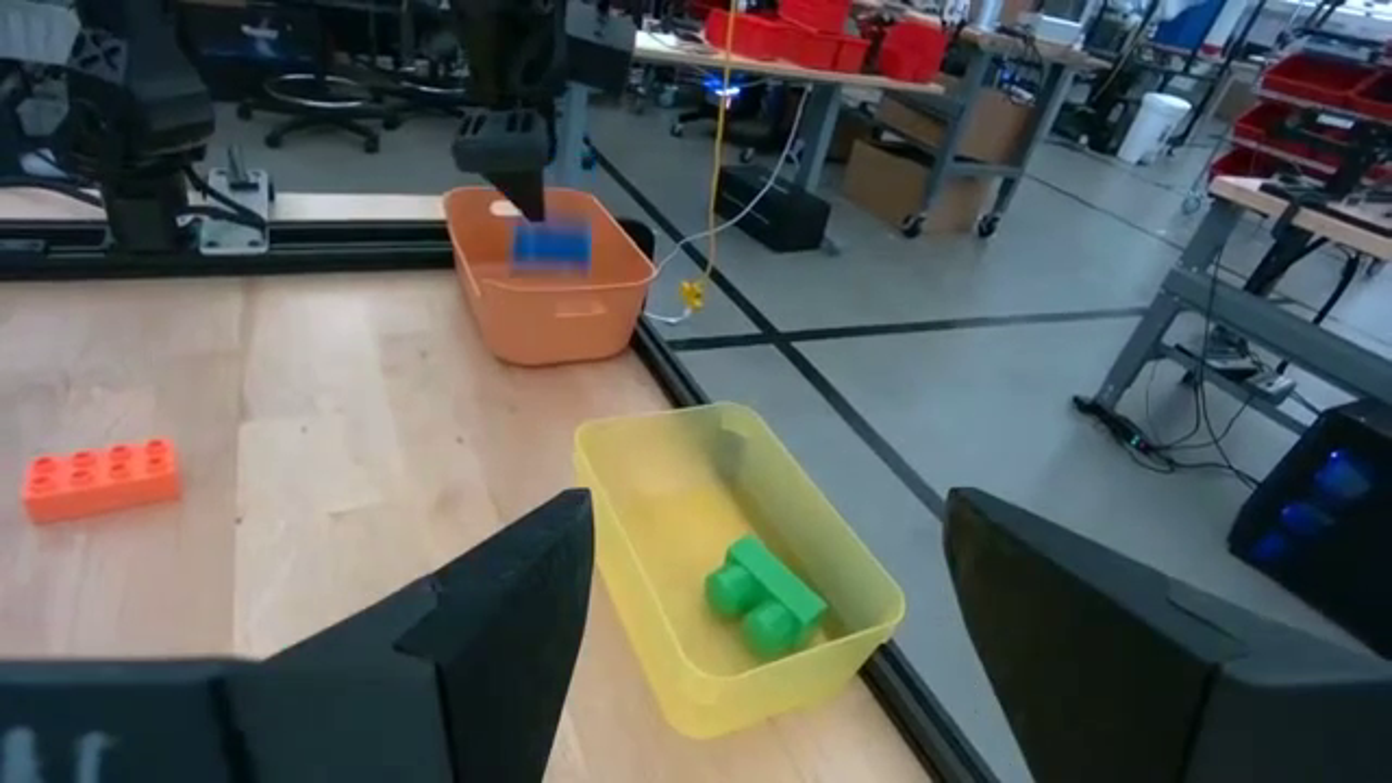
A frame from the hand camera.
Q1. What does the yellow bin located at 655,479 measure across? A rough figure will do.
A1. 13 centimetres

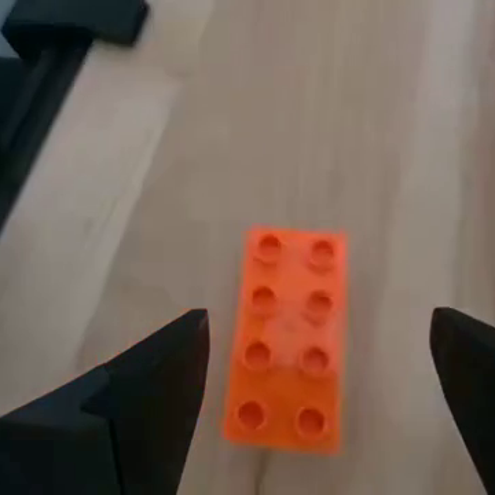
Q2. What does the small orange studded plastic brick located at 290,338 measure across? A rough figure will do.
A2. 3 centimetres

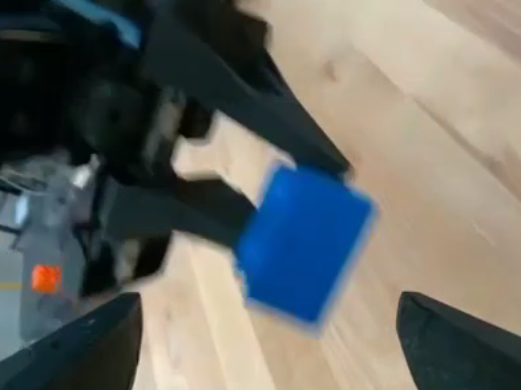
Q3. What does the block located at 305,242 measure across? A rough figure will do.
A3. 3 centimetres

